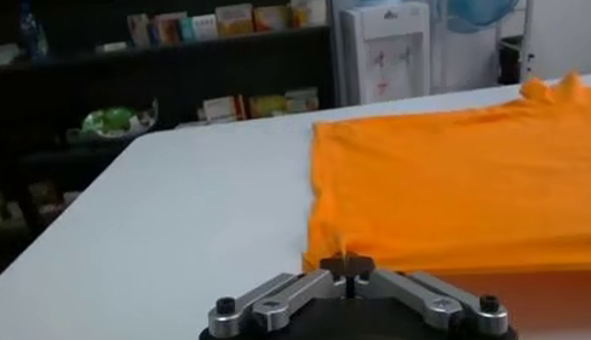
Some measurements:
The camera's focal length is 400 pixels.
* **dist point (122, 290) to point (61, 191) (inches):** 77.8
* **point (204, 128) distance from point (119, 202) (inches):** 9.7
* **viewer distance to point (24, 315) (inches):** 12.5
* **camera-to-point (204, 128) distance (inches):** 27.1
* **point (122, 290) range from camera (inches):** 12.8
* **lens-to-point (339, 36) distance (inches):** 65.9
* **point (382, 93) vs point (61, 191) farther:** point (61, 191)
